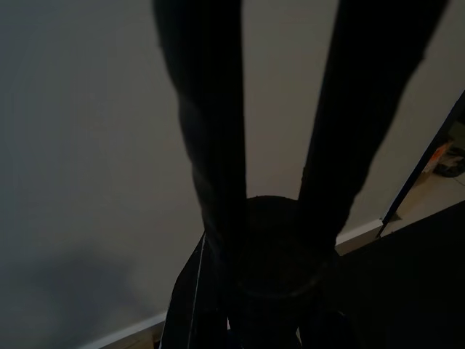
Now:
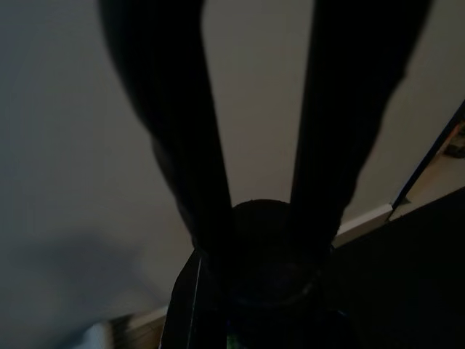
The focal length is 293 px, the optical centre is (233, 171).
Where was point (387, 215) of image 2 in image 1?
[378, 231]
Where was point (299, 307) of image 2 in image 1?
on the gripper
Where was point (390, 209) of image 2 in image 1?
[381, 224]
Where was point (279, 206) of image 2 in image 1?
on the gripper
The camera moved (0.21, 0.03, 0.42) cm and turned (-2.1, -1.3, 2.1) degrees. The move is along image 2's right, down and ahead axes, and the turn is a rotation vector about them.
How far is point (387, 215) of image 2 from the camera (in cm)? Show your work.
Same point in image 1: (378, 231)
Lens distortion: small
Corrected for the turn = (378, 231) rotated by (2.1, 1.3, -2.1) degrees = (387, 215)
Parallax in x = 387 - 387 = 0 px, too small to triangulate
Depth: about 68.3 cm
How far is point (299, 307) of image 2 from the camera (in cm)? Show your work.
Same point in image 1: it moves with the camera, so can't triangulate
Depth: about 6.2 cm
